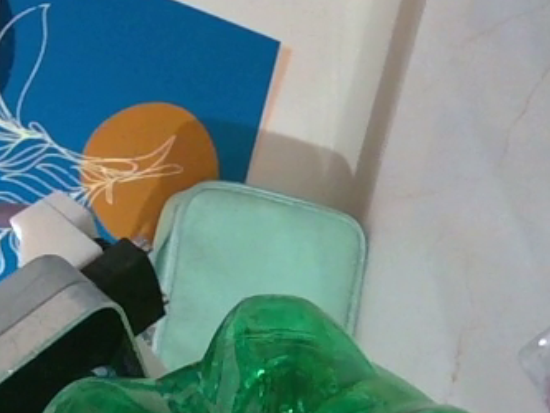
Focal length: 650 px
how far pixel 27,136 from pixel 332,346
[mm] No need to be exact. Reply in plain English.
Looks like 641 mm.

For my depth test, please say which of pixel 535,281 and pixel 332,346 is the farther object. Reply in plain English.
Pixel 535,281, it's more distant.

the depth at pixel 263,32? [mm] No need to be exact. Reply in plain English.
Approximately 766 mm.

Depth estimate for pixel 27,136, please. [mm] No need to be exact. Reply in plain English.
658 mm.

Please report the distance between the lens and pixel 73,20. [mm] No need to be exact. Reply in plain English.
Around 670 mm.

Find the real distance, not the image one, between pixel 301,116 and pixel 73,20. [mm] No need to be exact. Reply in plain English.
It's about 279 mm.

